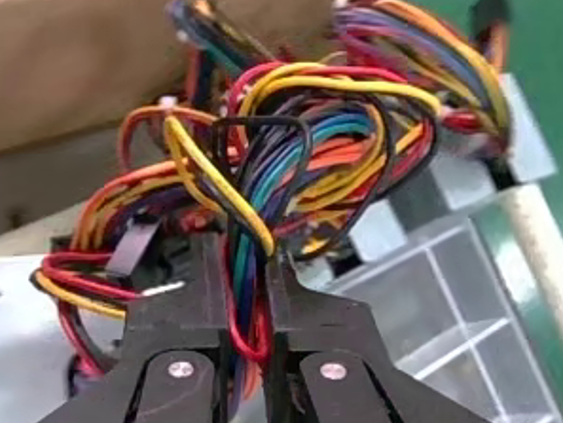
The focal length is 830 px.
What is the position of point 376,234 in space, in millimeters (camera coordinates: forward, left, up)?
(425, -46, -12)

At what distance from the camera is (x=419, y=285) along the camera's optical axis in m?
0.613

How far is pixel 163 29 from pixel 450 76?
0.456 feet

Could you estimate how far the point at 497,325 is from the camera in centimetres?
61.6

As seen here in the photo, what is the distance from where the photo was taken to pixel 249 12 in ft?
1.376

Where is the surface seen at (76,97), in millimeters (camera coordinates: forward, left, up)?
(418, 105, 58)

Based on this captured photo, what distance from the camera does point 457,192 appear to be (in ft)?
1.465

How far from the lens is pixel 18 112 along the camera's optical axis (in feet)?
1.318

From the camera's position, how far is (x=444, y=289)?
2.042 ft

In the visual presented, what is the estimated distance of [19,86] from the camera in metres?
0.380

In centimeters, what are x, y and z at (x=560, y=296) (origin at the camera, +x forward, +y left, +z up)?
(60.2, -19.3, -6.1)

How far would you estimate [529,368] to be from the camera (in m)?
0.613

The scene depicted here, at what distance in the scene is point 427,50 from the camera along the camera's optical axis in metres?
0.403
